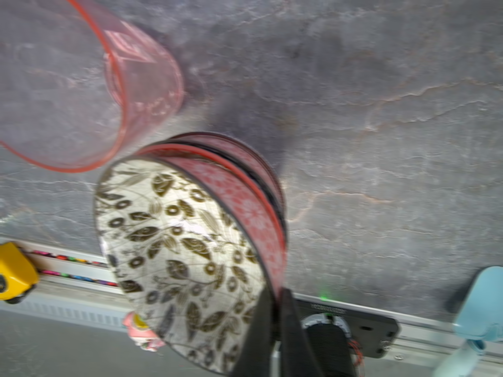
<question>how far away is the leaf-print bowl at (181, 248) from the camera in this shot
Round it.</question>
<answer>Approx. 16 cm</answer>
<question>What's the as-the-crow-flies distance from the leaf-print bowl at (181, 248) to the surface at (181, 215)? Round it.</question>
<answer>Approx. 2 cm</answer>
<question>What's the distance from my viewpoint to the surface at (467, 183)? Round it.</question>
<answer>Approx. 18 cm</answer>
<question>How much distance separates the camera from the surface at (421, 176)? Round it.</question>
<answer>Approx. 19 cm</answer>
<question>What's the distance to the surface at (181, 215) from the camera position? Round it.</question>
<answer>Approx. 16 cm</answer>
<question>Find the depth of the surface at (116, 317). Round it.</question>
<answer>Approx. 33 cm</answer>
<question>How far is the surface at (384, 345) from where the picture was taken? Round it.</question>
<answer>Approx. 28 cm</answer>
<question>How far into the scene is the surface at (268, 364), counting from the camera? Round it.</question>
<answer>Approx. 6 cm</answer>
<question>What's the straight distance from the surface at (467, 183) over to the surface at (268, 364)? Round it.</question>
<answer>Approx. 24 cm</answer>
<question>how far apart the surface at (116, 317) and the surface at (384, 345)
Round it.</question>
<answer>Approx. 38 cm</answer>
